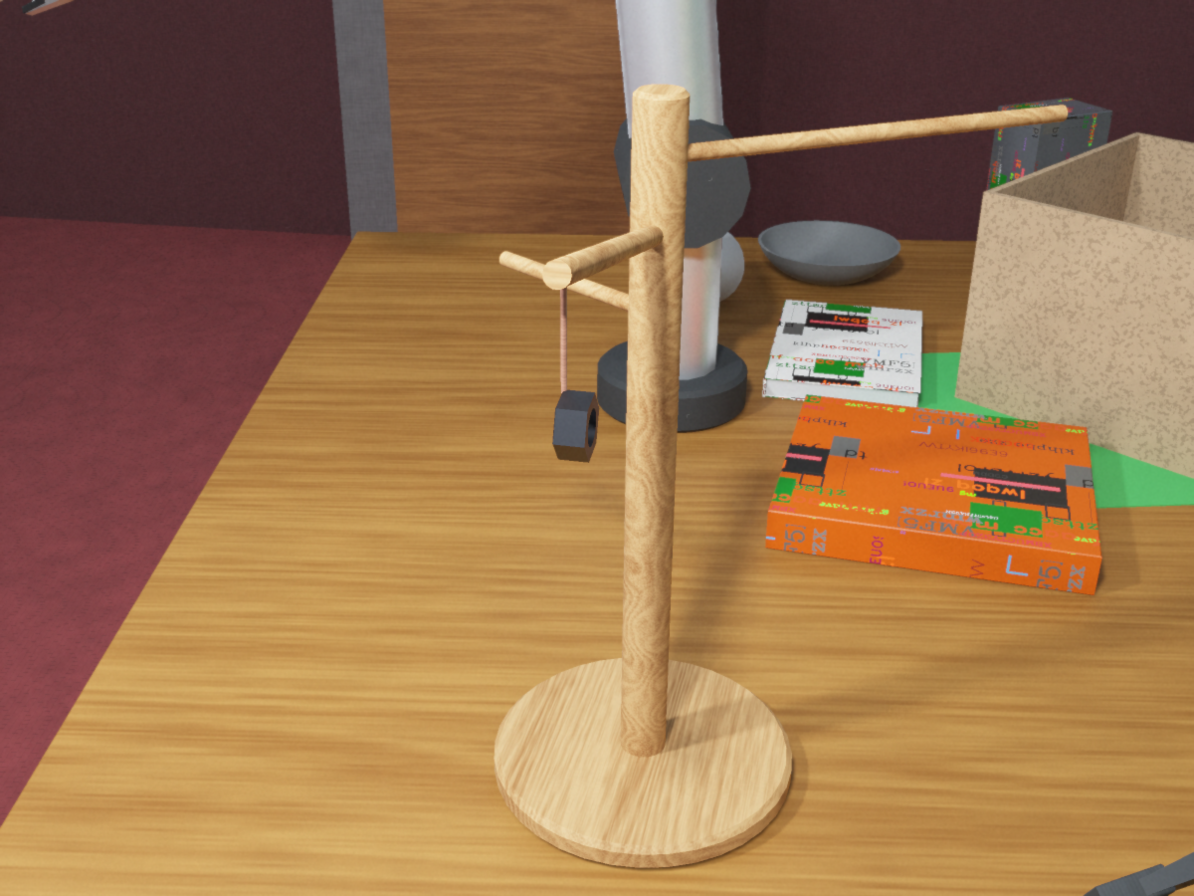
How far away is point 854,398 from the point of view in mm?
1070

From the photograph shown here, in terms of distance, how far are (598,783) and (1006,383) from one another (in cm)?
55.0

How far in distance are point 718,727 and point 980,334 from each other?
48.9 cm

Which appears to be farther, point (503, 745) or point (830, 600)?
point (830, 600)

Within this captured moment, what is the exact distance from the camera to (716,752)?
676 mm

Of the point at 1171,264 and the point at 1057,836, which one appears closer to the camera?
the point at 1057,836

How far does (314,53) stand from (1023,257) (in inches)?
109.50

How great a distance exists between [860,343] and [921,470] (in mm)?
251

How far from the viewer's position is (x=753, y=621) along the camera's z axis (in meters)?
0.80

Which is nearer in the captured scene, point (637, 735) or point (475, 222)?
point (637, 735)

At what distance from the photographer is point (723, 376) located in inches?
40.77

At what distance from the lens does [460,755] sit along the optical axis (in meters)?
0.69

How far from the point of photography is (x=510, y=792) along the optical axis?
65.1 centimetres

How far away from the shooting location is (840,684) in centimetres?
74.9

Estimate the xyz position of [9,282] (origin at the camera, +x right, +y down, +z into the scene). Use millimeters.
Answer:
(-1449, -409, 3307)

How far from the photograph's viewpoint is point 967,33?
124.98 inches

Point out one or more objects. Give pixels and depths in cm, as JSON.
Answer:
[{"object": "book", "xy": [846, 353], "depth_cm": 112.2}, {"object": "bowl", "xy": [828, 251], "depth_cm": 138.3}]

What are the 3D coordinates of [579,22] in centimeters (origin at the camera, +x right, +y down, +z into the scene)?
(-3.3, -80.8, 254.6)
